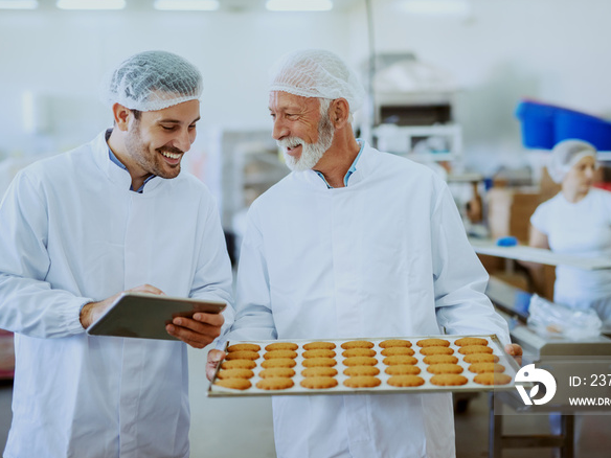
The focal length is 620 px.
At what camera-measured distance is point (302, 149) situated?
1633 mm

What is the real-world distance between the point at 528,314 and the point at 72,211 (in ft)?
6.93

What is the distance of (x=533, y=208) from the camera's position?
4.77 m

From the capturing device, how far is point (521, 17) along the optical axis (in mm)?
6633

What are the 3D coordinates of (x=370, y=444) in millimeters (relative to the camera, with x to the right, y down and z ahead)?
(158, 521, 1495)

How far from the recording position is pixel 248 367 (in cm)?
146

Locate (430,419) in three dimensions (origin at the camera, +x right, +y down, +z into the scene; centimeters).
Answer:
(31, 48, 154)

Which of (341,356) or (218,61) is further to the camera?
(218,61)

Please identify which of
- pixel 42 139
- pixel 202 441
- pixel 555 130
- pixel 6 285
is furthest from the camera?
pixel 42 139

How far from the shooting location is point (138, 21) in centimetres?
849

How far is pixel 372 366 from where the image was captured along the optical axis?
150 cm

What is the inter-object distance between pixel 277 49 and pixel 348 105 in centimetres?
749

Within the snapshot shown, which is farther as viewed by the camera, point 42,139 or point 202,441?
point 42,139

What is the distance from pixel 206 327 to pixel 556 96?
5783 mm

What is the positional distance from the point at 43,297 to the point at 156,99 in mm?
545

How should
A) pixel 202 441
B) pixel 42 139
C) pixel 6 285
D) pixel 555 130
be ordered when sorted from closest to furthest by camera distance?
pixel 6 285
pixel 202 441
pixel 555 130
pixel 42 139

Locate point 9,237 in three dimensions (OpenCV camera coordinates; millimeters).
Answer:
(-693, 21, 1488)

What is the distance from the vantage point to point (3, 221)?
4.94 feet

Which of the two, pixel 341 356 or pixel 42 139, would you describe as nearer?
pixel 341 356

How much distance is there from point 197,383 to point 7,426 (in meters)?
1.04

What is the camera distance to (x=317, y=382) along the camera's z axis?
136 centimetres

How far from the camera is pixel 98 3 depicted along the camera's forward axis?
8127 millimetres

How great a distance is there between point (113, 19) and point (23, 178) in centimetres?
757
